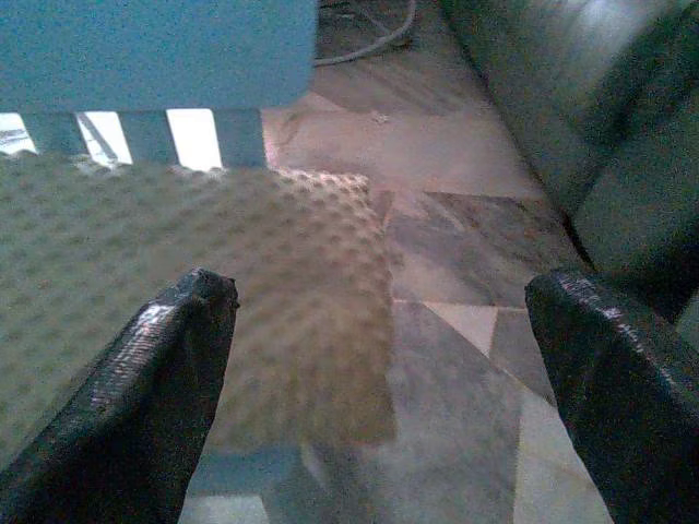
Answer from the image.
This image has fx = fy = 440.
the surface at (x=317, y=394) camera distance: 308 millimetres
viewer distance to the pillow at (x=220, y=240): 360 millimetres
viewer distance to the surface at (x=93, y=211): 364 millimetres
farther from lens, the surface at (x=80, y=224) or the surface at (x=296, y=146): the surface at (x=296, y=146)
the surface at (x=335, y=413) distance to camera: 307 millimetres
